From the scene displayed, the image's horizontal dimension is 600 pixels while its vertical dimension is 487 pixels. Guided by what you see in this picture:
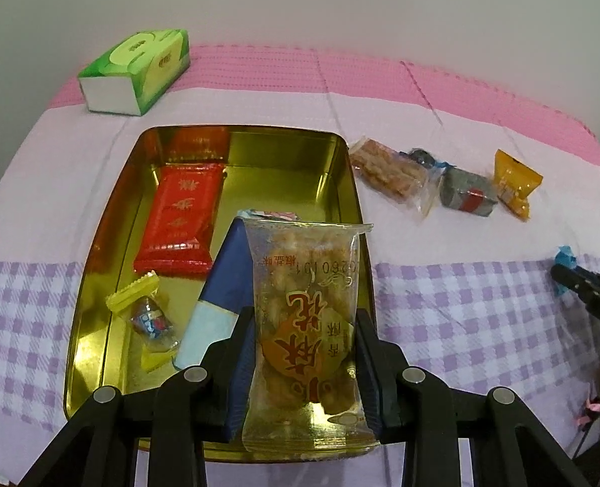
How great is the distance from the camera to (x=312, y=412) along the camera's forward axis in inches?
3.90

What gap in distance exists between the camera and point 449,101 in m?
0.413

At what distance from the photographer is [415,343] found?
0.211 metres

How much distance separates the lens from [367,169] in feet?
0.919

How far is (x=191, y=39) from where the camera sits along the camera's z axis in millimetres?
404

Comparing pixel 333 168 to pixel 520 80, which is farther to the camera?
pixel 520 80

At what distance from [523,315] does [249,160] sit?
0.301 metres

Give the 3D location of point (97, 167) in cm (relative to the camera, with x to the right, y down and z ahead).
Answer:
(-21.0, -7.7, 26.4)

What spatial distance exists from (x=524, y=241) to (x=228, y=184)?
320mm

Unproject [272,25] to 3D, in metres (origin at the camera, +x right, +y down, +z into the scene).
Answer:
(-0.045, -0.346, 0.401)

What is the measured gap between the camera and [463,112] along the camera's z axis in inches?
15.92

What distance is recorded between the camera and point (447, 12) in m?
0.371

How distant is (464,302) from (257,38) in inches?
18.67

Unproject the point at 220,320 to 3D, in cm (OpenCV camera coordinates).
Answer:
(-4.8, 4.7, 18.0)

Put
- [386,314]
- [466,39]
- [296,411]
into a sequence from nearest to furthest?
[296,411] → [386,314] → [466,39]

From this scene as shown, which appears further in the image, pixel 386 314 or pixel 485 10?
pixel 485 10

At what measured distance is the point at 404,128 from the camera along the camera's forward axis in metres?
0.350

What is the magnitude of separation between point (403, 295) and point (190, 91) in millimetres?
340

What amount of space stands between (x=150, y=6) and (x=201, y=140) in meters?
0.332

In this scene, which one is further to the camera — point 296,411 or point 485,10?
point 485,10

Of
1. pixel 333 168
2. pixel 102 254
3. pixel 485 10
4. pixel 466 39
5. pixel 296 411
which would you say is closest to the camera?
pixel 296 411

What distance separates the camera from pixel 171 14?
35.8cm

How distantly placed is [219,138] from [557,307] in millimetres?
380
